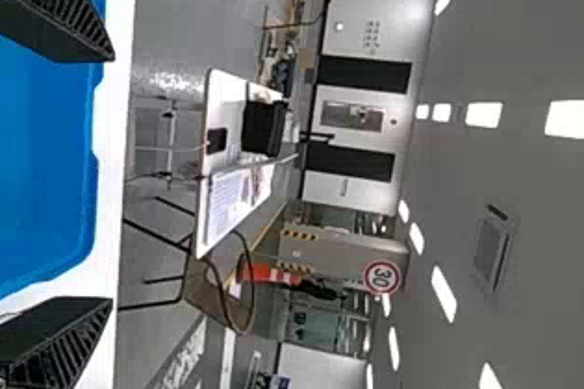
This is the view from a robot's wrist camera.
Is the round red-ringed sign less than 940 millimetres in width?
A: Yes
B: No
=> A
To get to the round red-ringed sign in this view, which way must the blue bin @ [12, 162] slide, left or right?
A: right
B: left
=> A
What is the depth of the blue bin @ [12, 162] relative to the round red-ringed sign, as seen from the camera: farther or closer?
A: farther
B: closer
=> B
To place the round red-ringed sign at the blue bin @ [12, 162], would a person move it down or up in the picture?
A: down
B: up
=> B
